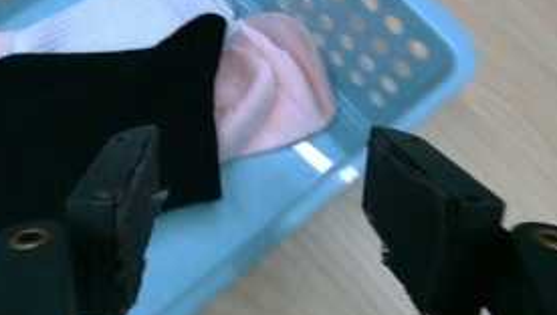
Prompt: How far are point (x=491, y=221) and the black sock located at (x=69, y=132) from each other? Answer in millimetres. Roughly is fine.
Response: 182 millimetres

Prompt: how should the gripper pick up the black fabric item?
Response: pinch a fold of the cloth gently and lift it slowly so it doesn't drag the other pieces along.

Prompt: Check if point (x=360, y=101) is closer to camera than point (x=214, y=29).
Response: no

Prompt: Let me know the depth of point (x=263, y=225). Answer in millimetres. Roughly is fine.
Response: 229 millimetres

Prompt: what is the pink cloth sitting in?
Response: it's in the light blue plastic basket, next to the black fabric.

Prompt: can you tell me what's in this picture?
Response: a gripper's two dark jaws are over a light blue plastic basket holding black, pink and white fabric items, on a light wood-look surface.

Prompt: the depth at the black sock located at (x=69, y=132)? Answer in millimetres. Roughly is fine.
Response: 197 millimetres

